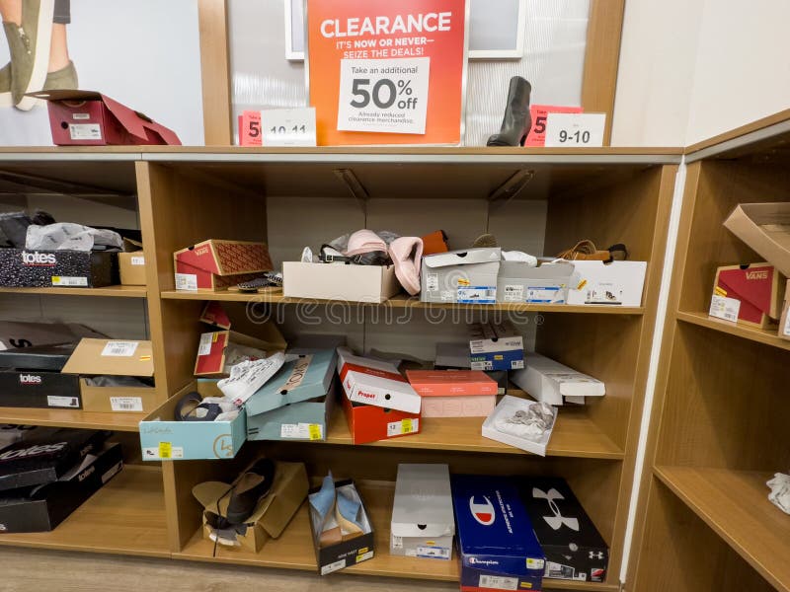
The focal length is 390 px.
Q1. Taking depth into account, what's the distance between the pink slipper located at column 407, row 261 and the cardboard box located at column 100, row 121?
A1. They're about 81.6 centimeters apart.

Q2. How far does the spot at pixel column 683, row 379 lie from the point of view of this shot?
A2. Maybe 88.2 centimeters.

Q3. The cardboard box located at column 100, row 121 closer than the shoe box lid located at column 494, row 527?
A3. Yes

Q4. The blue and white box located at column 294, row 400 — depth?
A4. Estimated at 98.9 centimeters.

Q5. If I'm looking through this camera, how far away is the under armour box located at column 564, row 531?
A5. About 105.7 centimeters.

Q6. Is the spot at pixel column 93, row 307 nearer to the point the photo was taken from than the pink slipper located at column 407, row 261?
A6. No

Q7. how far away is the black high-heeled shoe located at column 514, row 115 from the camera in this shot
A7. Estimated at 99.4 centimeters.

